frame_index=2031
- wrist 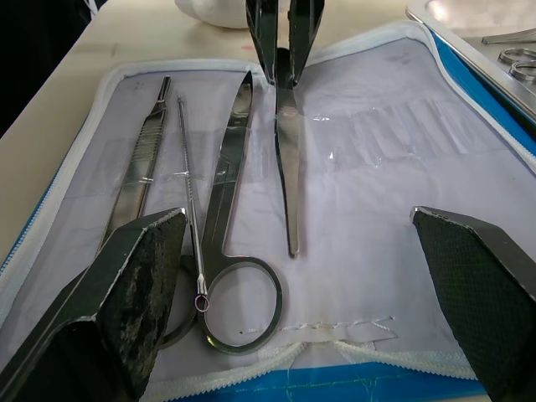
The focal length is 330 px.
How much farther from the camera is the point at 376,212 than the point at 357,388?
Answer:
0.032 meters
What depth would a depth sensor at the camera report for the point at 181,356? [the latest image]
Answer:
0.080 meters
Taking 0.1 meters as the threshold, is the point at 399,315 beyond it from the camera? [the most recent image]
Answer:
nope
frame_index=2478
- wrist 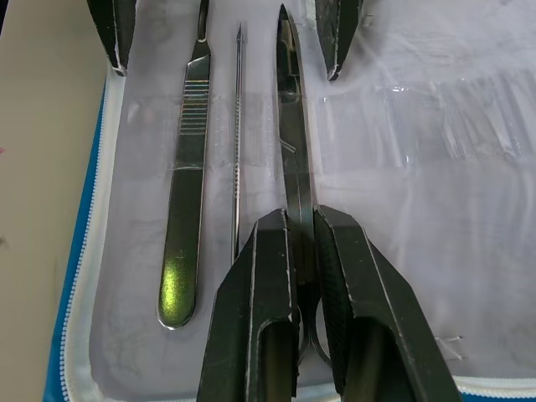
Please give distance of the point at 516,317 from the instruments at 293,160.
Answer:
0.082 meters
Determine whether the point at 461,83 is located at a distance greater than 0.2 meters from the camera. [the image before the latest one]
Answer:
nope
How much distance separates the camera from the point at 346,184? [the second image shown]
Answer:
0.110 meters
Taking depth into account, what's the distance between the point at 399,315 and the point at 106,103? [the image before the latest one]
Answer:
0.166 meters
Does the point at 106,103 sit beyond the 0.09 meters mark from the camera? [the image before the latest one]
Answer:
yep
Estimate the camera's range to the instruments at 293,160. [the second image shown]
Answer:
0.112 meters
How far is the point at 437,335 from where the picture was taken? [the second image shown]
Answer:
0.093 meters
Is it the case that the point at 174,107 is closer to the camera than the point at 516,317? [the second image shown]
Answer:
nope
